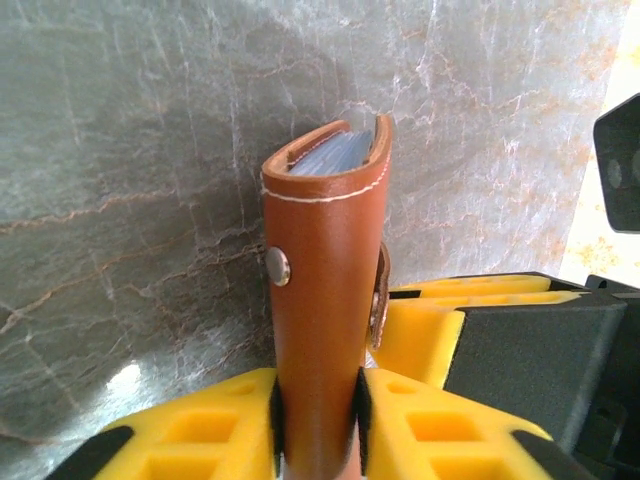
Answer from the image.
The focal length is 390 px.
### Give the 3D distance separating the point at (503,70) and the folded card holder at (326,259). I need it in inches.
About 8.8 in.

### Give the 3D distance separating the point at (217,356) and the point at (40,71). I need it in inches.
About 3.1 in.

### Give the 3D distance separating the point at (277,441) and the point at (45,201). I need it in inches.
About 2.6 in.

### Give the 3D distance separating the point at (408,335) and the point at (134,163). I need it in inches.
About 3.4 in.

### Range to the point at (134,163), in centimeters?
The point at (134,163) sits about 8.4 cm away.

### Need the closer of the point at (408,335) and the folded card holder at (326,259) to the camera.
The folded card holder at (326,259) is in front.

